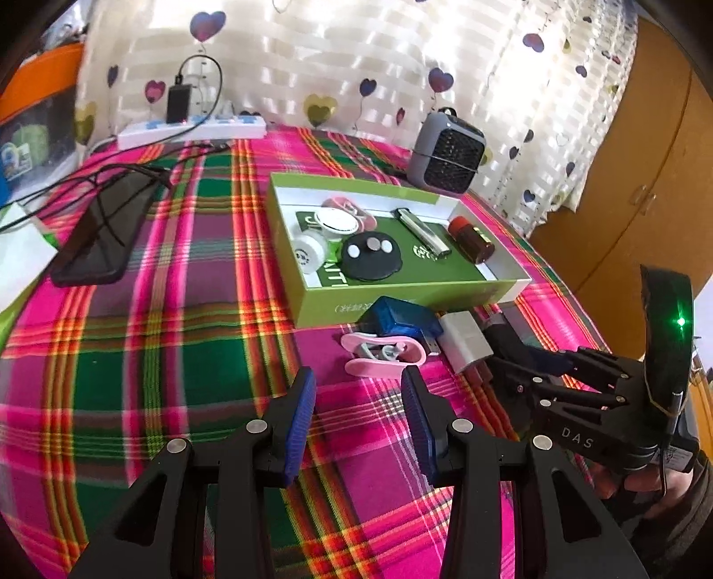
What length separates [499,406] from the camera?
0.556 feet

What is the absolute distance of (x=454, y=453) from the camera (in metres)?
0.069

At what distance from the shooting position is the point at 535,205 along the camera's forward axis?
0.796 meters

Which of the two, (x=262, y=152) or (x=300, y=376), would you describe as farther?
(x=262, y=152)

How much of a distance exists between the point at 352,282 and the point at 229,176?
0.194 m

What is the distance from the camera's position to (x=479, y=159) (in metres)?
0.360

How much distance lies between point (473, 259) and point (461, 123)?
8.63 inches

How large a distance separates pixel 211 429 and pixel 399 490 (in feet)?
0.324

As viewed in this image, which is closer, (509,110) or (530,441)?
(530,441)

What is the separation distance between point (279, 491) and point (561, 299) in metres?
0.426

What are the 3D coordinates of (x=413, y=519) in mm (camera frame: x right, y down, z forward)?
(29, 111, 106)

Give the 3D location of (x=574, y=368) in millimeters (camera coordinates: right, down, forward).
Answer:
(174, 52, 163)

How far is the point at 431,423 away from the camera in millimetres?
79

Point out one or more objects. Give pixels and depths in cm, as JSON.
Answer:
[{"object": "white charger plug", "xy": [466, 341], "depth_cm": 17.6}, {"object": "white power strip", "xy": [230, 131], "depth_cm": 33.4}, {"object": "grey fan heater", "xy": [446, 152], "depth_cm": 34.0}, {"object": "brown bottle", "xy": [470, 238], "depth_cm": 27.9}, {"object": "white disc", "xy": [339, 221], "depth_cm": 19.5}, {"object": "pink clip", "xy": [384, 356], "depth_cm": 15.6}]

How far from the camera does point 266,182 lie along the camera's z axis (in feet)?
0.888

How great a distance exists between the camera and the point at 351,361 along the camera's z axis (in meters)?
0.146

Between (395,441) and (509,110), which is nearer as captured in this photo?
(395,441)

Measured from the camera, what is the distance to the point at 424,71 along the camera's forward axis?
44.2 centimetres
